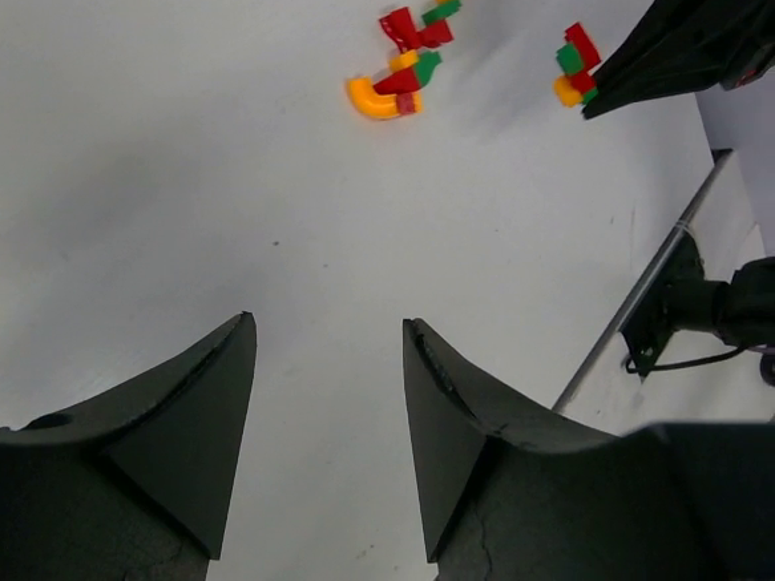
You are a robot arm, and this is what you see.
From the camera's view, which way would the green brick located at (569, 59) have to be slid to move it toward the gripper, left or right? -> left
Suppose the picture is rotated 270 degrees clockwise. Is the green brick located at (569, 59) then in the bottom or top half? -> top
